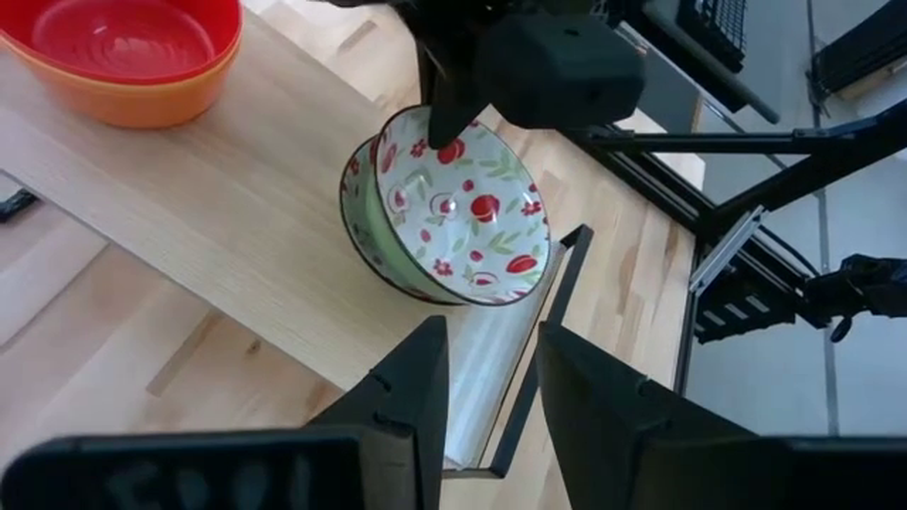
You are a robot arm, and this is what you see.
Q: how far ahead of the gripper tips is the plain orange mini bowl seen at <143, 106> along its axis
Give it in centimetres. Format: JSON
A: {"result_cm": 16.5}
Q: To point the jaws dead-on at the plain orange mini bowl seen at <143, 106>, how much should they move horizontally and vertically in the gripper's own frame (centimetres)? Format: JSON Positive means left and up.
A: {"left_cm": 18.3, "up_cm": 4.9}
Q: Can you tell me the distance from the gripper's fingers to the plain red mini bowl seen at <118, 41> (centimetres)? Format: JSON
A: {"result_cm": 32.2}
